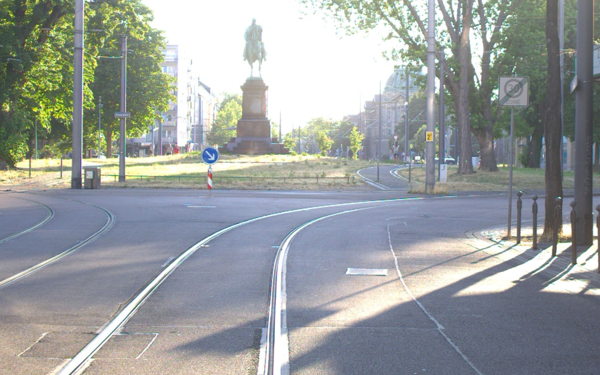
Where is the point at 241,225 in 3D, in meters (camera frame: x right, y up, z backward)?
(-1.27, -0.81, -27.23)

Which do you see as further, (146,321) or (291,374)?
(146,321)

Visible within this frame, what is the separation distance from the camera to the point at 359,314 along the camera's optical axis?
12.4m

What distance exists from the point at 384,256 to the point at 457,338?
28.5 ft

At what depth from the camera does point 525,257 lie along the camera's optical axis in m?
20.3

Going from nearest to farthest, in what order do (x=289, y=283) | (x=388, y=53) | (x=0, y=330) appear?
(x=0, y=330) < (x=289, y=283) < (x=388, y=53)

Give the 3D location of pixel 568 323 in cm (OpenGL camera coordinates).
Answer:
(258, -130, -1207)

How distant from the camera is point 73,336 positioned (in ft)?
35.1

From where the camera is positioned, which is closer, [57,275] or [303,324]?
[303,324]

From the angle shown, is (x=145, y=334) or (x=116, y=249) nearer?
(x=145, y=334)

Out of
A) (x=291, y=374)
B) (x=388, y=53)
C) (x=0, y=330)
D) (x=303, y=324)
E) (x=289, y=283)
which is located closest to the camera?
(x=291, y=374)

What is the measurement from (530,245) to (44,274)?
1020 centimetres

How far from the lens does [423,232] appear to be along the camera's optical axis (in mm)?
26043

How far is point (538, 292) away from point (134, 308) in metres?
5.07

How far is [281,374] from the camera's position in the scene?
30.2 ft

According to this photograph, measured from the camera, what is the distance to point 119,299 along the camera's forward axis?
1321cm

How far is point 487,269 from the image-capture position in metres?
17.8

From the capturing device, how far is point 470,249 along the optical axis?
21.9m

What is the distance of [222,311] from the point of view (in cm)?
1247

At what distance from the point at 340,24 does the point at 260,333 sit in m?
47.9

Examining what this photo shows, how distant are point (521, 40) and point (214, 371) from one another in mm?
61352

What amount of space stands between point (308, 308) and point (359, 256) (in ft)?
22.0

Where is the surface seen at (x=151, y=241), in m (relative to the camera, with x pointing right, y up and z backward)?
(-2.54, -0.92, -21.53)
